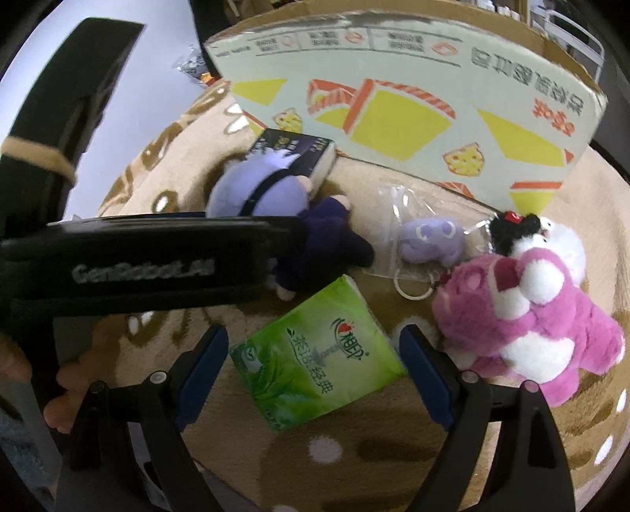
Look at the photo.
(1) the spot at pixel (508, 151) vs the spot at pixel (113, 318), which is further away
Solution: The spot at pixel (113, 318).
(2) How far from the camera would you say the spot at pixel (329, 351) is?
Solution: 10.2 centimeters.
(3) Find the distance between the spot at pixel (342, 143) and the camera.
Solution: 15.7 centimeters.
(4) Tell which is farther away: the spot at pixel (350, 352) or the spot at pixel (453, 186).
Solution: The spot at pixel (453, 186).
